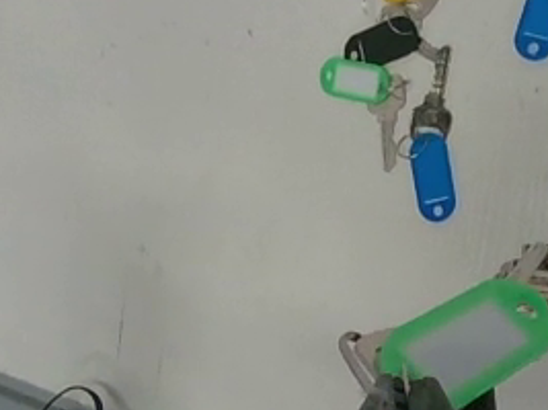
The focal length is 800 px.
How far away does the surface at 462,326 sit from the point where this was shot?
0.168 m
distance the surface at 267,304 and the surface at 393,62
0.165 m
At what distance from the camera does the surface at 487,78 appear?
0.418 m
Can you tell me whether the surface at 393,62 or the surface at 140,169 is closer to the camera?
the surface at 393,62
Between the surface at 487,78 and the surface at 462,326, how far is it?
0.276 m
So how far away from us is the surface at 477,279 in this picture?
0.414 m
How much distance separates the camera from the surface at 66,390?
0.614 m
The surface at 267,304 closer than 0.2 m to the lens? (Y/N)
N
